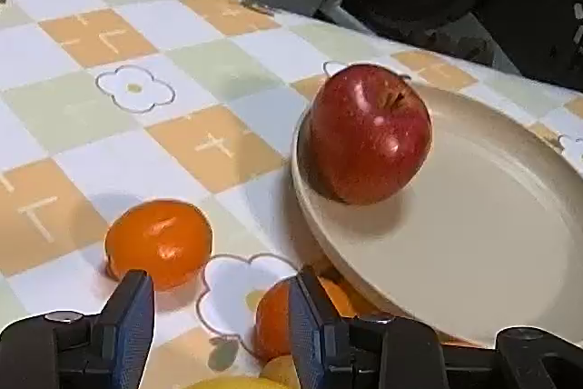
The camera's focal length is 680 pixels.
Query: Find the true width of the small smooth orange fruit at (x=163, y=236). Reply in plain English.
Result: That'd be about 42 millimeters.
